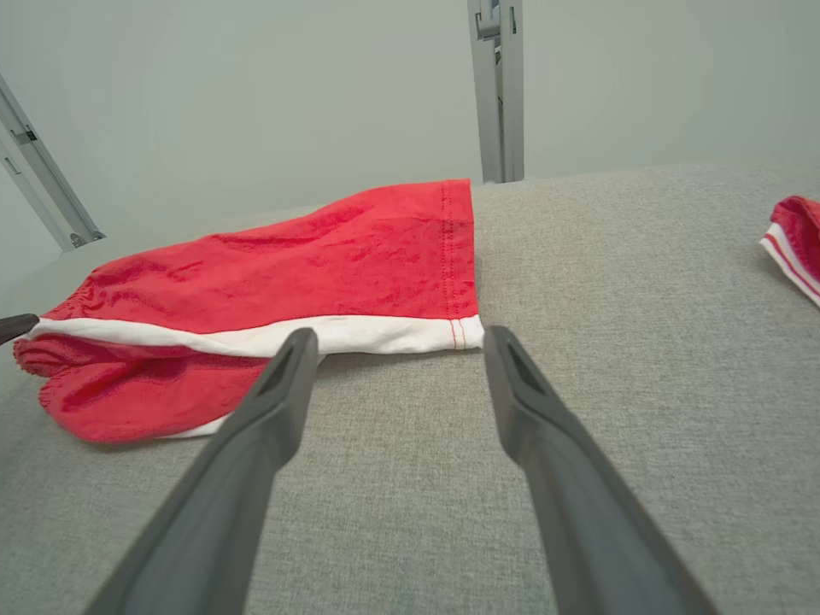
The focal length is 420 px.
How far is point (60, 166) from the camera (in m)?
0.98
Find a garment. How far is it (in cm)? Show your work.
Location: (291, 264)
Opposite edges: (46, 379), (475, 261)
Size in the image = sqrt((475 - 46)^2 + (379 - 261)^2) = 445 px
True size ≈ 27.9 cm
Distance from the camera = focal length * true size / size in the image = 420 * 27.9 / 445 = 26.3 cm
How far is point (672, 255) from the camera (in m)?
0.27
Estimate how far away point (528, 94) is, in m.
0.67
